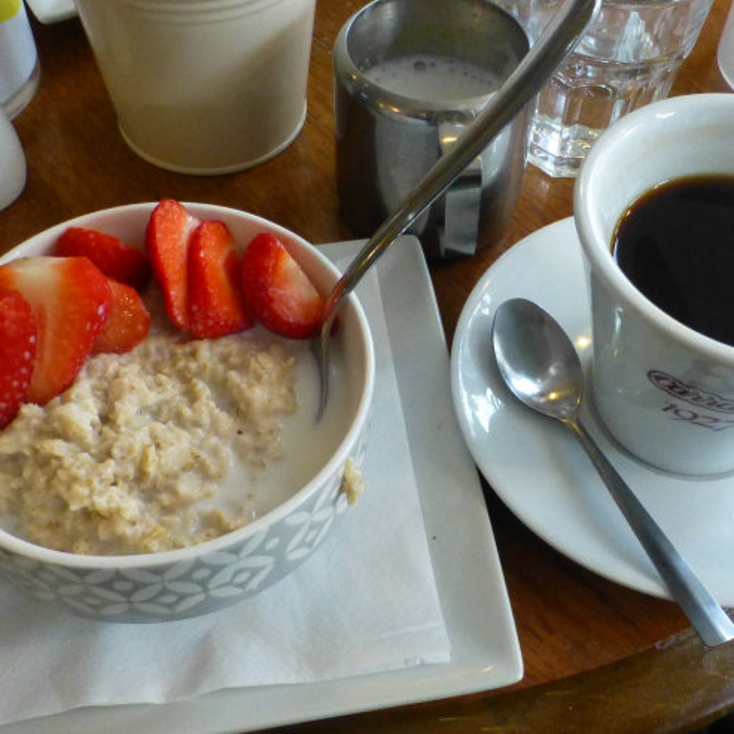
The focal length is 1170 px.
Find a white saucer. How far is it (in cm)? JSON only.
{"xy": [710, 523], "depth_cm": 36.3}
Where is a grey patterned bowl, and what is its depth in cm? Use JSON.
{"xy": [212, 557], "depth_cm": 30.5}
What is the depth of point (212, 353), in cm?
36.9
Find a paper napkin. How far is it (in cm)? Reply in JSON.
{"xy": [256, 633], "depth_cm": 33.5}
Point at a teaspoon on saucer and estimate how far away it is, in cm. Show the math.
Position in the image: (560, 401)
Edge pixels: (500, 305), (721, 642)
Apparent size = sqrt((721 - 500)**2 + (642 - 305)**2) = 403 px
True size ~ 13.3 cm
Depth = focal length * true size / apparent size = 1170 * 13.3 / 403 = 38.6 cm
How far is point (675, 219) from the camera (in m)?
0.375
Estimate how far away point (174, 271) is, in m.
0.371
